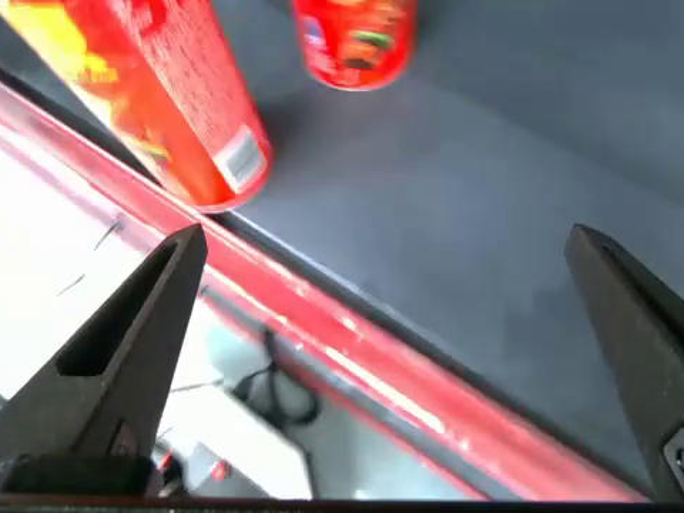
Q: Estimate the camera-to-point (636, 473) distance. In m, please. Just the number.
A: 0.202
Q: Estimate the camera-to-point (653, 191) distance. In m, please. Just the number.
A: 0.248
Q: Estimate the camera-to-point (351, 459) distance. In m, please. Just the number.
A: 1.049
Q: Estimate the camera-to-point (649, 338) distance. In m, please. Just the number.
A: 0.087
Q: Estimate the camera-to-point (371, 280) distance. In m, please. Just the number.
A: 0.242
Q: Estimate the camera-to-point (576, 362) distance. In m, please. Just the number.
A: 0.219
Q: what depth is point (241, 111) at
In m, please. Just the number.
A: 0.196
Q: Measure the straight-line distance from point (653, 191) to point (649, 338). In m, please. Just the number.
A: 0.200
